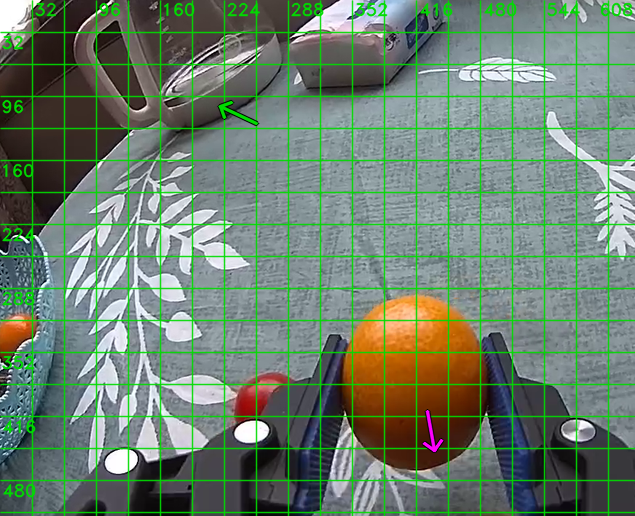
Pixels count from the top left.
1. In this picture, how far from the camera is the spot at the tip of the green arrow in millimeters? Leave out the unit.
433
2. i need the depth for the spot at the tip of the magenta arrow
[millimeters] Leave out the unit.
98
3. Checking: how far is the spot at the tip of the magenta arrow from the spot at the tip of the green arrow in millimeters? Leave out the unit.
410
